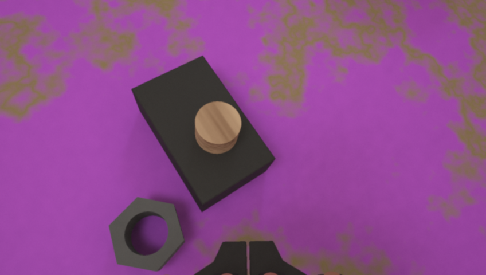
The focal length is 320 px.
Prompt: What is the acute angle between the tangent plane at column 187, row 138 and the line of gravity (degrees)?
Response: 90

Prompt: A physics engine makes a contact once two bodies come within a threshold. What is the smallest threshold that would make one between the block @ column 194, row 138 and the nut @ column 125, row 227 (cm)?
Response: 1.1

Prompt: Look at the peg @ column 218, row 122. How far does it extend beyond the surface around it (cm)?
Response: 1.5

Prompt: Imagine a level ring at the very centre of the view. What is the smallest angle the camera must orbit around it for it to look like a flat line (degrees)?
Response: 68

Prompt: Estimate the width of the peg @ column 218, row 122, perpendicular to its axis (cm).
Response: 2.2

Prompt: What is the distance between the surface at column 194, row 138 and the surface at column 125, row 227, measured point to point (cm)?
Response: 5.5

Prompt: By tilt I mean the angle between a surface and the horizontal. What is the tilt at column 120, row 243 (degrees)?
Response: 0

